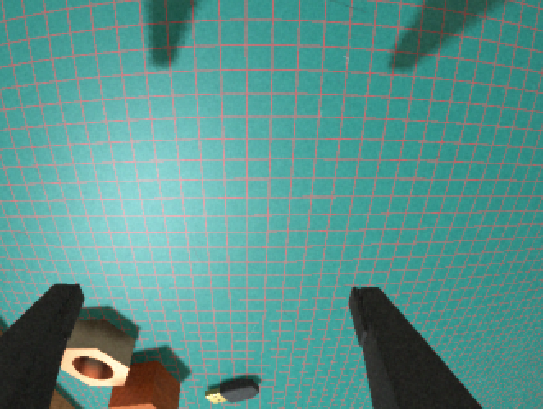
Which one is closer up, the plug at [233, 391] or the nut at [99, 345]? The closer one is the nut.
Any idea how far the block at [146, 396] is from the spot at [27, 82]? I'd say 0.174 m.
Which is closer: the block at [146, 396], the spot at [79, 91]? The spot at [79, 91] is the nearer one.
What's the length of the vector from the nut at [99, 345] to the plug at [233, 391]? ~0.092 m
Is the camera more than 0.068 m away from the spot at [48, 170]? Yes.
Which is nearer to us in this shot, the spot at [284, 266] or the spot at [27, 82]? That would be the spot at [27, 82].
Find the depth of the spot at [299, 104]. Roughly 0.138 m.
